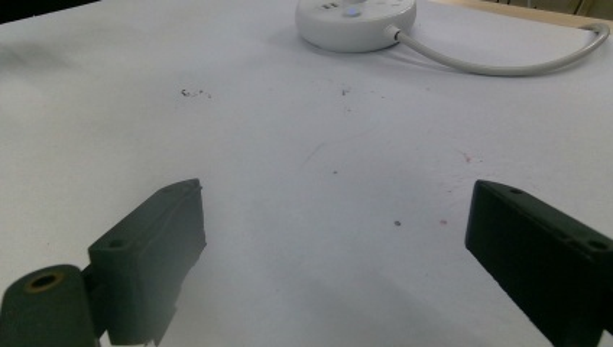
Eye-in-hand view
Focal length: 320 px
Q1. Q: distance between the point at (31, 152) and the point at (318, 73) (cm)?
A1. 21.8

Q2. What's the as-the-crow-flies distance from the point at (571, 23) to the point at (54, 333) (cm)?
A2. 48.1

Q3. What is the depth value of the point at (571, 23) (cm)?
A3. 34.3

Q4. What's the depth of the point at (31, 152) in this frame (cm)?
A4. 21.4

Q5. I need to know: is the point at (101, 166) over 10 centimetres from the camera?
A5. Yes

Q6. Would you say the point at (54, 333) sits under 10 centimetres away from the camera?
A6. Yes

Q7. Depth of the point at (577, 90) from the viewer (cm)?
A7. 22.3

